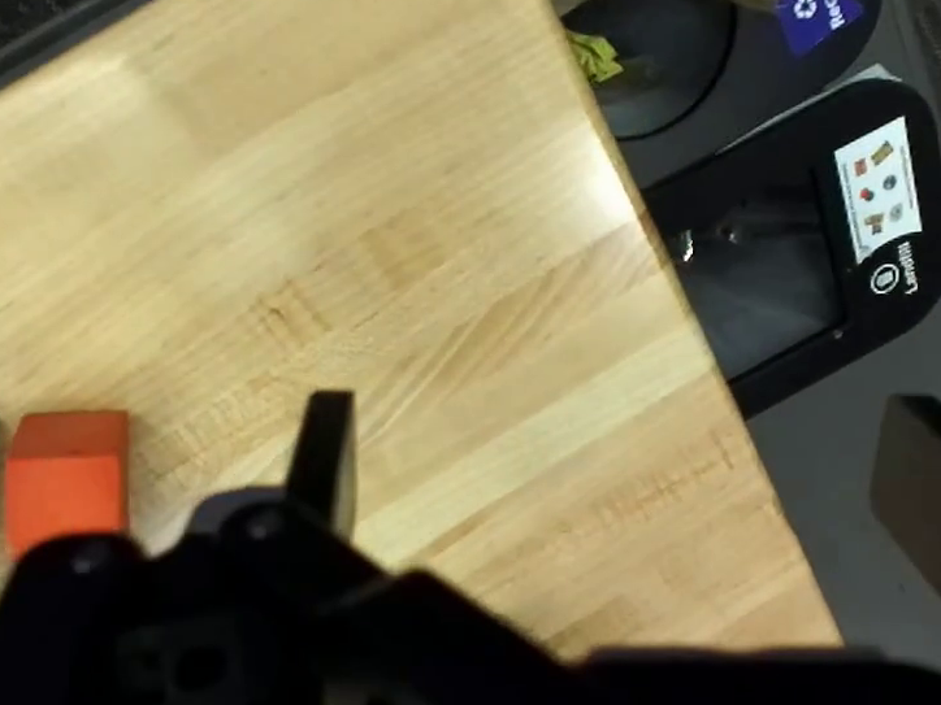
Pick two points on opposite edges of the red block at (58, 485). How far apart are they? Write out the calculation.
Physical span ≈ 3.8 cm
Edge pixels: (4, 485), (126, 485)
Span in the image = 126 - 4 = 122 px
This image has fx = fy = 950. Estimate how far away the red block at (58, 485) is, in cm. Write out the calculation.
Distance from the camera = focal length × physical span / span in the image = 950 × 3.8 / 122 = 29.6 cm
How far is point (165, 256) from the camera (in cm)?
33.8
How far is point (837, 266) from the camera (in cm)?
96.3
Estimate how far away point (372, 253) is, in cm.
35.5
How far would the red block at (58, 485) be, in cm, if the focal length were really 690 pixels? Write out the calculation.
Distance from the camera = focal length × physical span / span in the image = 690 × 3.8 / 122 = 21.5 cm
